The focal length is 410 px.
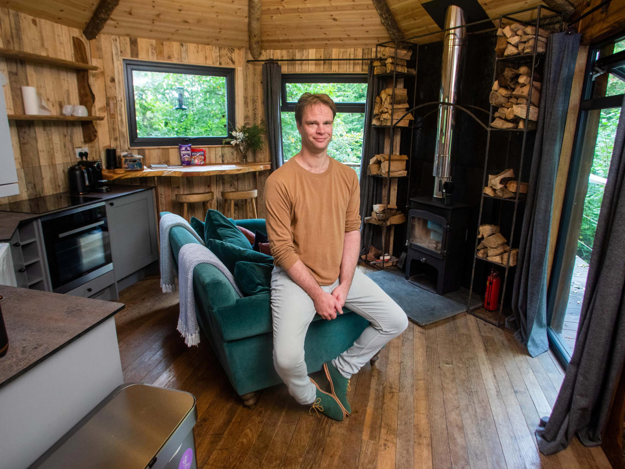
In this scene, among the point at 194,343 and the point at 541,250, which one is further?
the point at 541,250

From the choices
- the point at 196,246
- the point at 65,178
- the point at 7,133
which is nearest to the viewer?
the point at 7,133

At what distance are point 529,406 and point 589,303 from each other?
0.70 metres

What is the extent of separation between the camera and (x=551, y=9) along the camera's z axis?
8.46ft

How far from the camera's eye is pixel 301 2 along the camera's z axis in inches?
160

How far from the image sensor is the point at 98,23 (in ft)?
12.2

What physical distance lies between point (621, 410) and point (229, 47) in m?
4.58

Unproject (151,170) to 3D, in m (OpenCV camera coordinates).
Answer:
(-1.55, -0.61, 3.93)

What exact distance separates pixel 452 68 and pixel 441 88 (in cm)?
17

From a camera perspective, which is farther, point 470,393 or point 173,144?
point 173,144

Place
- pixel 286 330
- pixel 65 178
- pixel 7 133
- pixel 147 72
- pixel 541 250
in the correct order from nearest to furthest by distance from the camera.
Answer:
1. pixel 7 133
2. pixel 286 330
3. pixel 541 250
4. pixel 65 178
5. pixel 147 72

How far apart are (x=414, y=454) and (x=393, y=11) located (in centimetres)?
367

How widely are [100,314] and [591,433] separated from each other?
211 centimetres

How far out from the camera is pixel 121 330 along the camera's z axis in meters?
2.92

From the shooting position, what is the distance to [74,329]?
3.48ft

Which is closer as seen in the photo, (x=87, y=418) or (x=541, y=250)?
(x=87, y=418)

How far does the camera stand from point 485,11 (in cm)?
324

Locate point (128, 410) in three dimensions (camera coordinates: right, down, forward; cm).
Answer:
(-49, 47, 108)

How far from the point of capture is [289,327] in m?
1.88

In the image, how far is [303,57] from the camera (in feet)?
15.0

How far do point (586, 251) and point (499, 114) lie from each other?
3.68 ft

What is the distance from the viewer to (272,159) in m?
4.69

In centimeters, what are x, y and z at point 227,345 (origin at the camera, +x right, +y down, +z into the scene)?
(-41, 54, 199)
